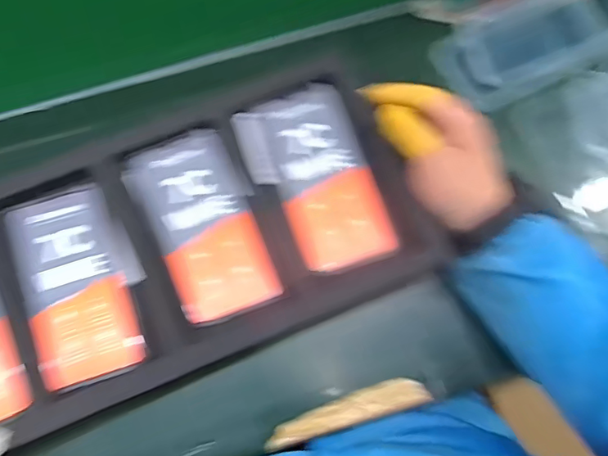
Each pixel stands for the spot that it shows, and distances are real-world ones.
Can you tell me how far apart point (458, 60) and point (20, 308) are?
49.0 centimetres

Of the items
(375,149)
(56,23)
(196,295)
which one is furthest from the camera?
(56,23)

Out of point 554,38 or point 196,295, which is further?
point 554,38

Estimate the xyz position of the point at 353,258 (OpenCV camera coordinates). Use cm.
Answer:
(4.1, 2.7, 44.6)

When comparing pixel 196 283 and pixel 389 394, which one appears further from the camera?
pixel 389 394

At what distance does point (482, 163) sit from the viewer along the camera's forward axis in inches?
17.62

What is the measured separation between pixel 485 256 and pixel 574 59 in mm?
293

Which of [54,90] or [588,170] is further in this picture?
[54,90]

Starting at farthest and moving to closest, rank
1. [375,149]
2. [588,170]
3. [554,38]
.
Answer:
[554,38], [588,170], [375,149]

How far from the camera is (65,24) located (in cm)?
78.5

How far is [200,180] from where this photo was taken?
17.82 inches

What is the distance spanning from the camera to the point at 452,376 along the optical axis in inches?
19.12

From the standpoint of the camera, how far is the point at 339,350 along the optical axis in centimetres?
50.1

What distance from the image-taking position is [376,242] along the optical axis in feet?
1.490

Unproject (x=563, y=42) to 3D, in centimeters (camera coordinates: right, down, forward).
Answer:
(27.5, -19.8, 59.9)

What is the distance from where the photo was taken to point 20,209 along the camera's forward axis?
414mm

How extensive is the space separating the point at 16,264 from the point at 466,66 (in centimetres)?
48.0

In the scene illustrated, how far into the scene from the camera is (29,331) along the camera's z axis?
39.8 centimetres

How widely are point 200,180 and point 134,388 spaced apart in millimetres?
188

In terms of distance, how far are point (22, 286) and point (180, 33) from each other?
54.6 cm

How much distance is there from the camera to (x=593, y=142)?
0.547 metres

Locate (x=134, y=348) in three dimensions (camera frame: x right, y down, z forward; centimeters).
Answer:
(-14.2, 10.1, 41.1)

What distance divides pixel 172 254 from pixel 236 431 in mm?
179
